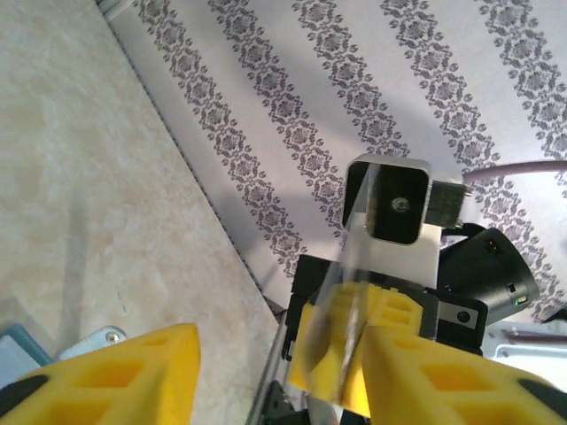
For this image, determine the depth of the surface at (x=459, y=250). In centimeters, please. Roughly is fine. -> About 25 cm
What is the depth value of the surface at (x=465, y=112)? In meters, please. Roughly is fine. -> About 0.63 m
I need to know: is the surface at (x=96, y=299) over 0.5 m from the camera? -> No
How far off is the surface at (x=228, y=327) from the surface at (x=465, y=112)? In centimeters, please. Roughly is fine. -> About 55 cm
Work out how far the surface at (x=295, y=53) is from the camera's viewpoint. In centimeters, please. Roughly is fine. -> About 66 cm
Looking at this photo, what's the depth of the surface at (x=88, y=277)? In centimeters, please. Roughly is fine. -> About 34 cm
